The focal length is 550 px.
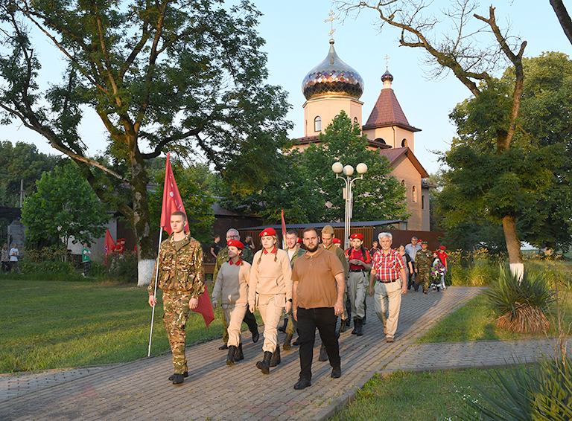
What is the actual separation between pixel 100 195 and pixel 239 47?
913cm

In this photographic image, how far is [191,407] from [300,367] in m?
1.88

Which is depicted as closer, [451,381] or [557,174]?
[451,381]

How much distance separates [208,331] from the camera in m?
10.6

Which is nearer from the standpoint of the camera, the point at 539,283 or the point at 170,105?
the point at 539,283

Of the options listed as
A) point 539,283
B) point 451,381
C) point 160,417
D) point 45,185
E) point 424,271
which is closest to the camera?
point 160,417

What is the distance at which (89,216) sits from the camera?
34.6 m

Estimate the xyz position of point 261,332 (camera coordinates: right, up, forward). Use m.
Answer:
(-0.48, -2.39, 10.73)

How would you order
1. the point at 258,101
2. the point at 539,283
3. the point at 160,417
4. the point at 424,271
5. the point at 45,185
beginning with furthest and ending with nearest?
the point at 45,185 → the point at 258,101 → the point at 424,271 → the point at 539,283 → the point at 160,417

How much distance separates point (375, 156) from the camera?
4119cm

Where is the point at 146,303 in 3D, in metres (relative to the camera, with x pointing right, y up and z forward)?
(-4.07, -2.70, 15.93)

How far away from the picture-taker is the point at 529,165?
17.1m

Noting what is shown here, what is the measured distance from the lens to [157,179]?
99.6 feet

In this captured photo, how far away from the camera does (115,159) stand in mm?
24609

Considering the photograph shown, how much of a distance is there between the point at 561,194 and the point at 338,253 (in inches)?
1139

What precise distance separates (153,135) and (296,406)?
2045 cm

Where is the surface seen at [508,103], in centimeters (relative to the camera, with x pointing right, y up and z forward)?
(728, 350, 1789)

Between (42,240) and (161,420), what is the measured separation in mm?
32553

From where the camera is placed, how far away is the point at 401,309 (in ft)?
47.8

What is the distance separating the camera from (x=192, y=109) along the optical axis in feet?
75.9

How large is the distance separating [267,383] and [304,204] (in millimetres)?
28784

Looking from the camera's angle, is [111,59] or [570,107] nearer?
[111,59]

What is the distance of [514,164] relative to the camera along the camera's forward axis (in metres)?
17.3
